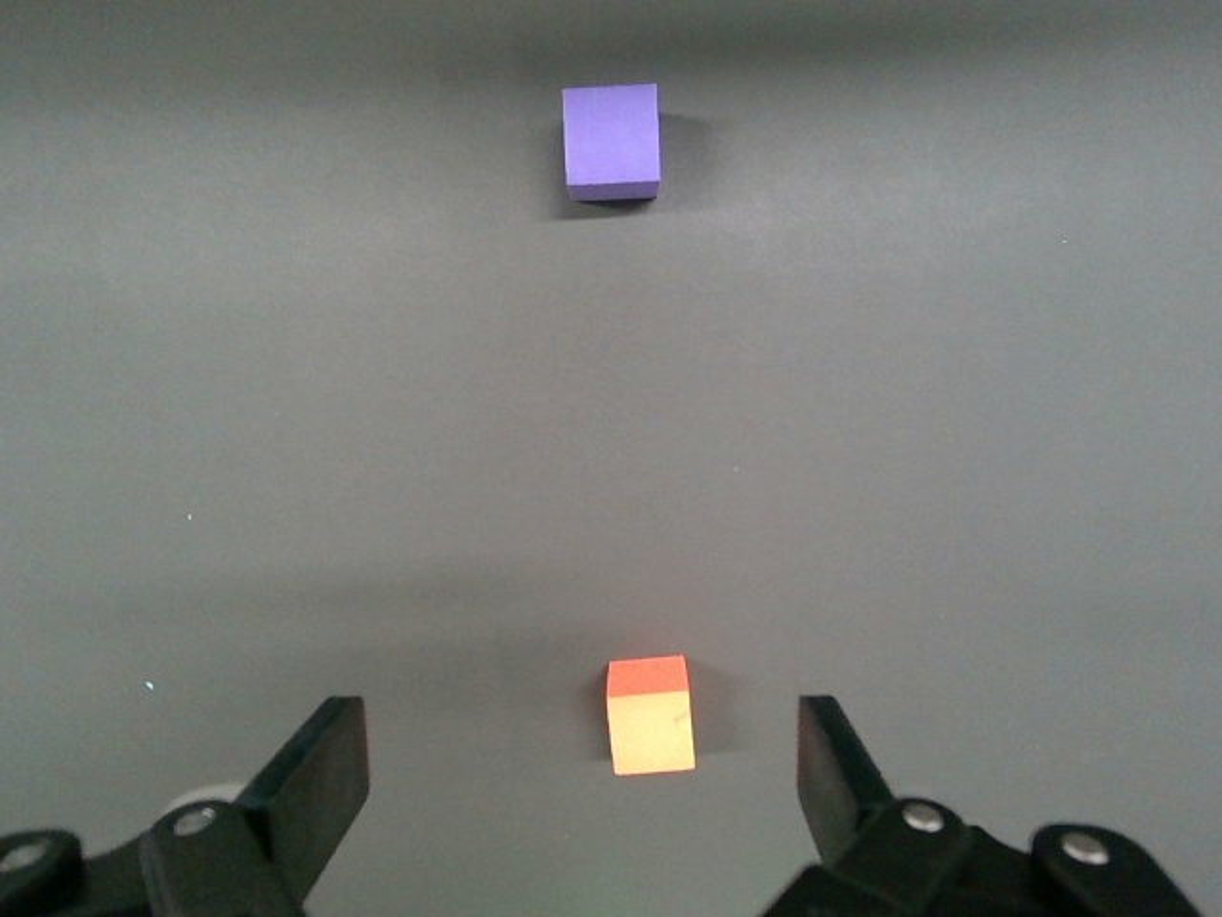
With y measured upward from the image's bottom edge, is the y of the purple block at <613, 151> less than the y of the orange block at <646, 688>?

no

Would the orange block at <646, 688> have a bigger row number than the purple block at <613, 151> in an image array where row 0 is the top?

yes

